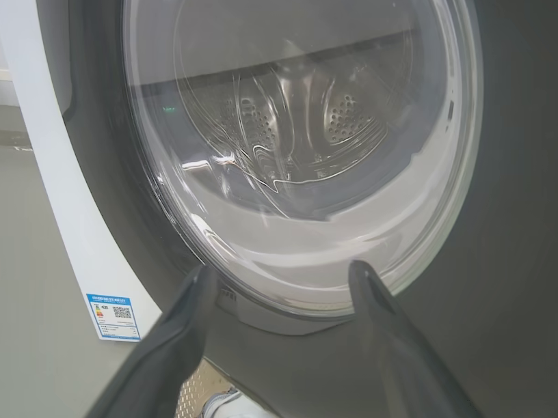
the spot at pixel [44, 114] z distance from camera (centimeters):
36
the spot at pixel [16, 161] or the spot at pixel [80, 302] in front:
spot at pixel [80, 302]
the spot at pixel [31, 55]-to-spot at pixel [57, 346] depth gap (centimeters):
24
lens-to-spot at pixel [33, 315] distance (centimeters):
62
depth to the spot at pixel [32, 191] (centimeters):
96
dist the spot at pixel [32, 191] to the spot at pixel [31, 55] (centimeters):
78
